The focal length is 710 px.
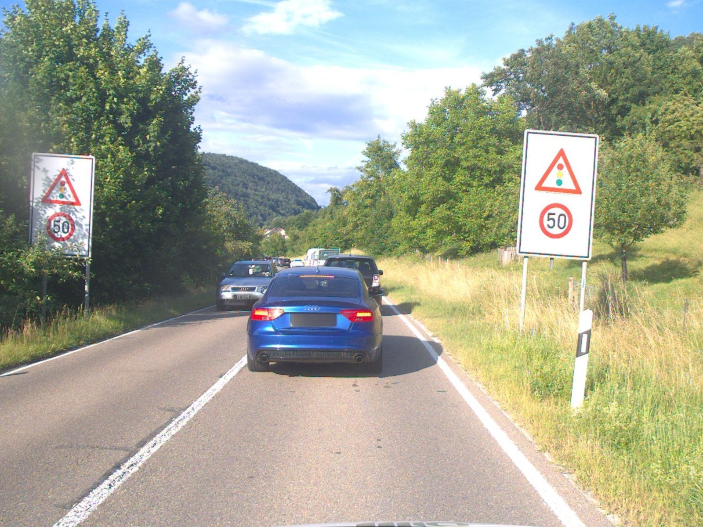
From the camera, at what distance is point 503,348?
1104 centimetres

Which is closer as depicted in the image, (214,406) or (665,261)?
(214,406)

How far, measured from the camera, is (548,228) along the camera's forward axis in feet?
38.7

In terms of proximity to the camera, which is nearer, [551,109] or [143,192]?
[143,192]

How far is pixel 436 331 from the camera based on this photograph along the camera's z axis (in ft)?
50.1

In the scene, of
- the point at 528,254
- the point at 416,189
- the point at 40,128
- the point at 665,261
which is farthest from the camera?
the point at 416,189

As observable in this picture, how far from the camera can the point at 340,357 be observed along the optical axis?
8733mm

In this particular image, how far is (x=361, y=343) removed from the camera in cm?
876

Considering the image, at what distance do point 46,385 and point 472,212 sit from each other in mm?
39808

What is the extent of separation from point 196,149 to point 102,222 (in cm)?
602

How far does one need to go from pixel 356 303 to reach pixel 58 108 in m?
13.9

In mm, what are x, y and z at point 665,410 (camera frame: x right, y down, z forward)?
(2942, 1312, 6566)

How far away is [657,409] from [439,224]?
134 feet

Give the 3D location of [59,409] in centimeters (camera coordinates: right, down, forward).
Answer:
(-288, 138, 714)

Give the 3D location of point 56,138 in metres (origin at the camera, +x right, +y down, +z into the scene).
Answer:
(-7.70, -3.11, 18.81)

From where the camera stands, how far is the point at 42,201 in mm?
14729

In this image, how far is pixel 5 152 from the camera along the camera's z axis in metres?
17.5

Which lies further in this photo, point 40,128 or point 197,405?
point 40,128

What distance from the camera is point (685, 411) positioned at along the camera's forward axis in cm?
632

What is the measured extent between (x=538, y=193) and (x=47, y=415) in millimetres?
8152

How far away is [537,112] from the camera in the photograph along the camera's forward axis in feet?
233

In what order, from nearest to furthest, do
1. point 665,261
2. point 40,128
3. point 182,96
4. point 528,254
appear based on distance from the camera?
point 528,254 < point 40,128 < point 182,96 < point 665,261

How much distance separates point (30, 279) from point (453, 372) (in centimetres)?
892
